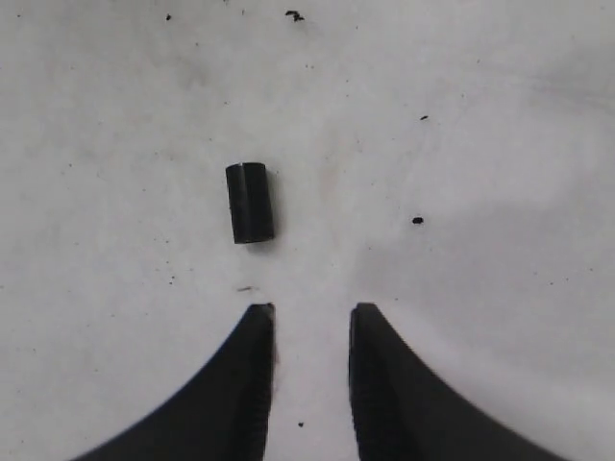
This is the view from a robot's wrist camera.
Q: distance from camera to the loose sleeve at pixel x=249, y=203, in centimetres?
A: 20.4 centimetres
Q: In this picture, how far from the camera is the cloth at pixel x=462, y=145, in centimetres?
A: 20.5 centimetres
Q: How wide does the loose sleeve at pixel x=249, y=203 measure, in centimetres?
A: 1.7 centimetres
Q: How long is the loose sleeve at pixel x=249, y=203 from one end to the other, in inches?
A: 1.4 inches
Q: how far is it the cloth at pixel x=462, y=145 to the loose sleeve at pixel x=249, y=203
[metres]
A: 0.096 metres
